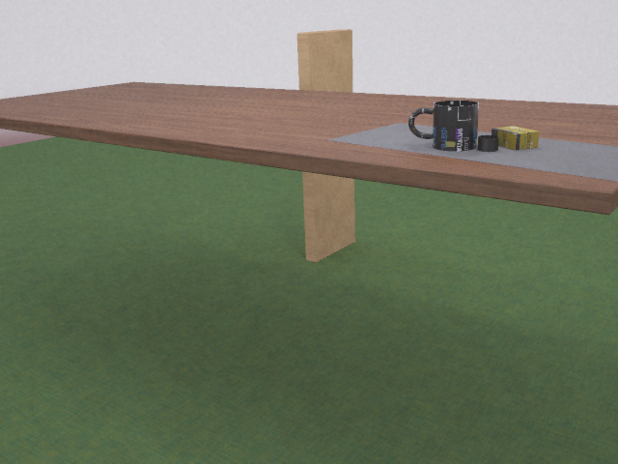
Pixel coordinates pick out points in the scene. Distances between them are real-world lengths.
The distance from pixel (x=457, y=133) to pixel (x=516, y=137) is 9.3cm.
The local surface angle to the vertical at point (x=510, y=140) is 0°.
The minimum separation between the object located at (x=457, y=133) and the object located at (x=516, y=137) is 2.9cm.
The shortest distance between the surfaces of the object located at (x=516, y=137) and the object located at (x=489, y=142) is 1.7cm.
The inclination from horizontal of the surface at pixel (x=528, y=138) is 89°.
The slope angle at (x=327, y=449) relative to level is 0°.
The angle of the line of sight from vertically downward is 71°.
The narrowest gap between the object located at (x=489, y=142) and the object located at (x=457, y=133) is 0.5cm.
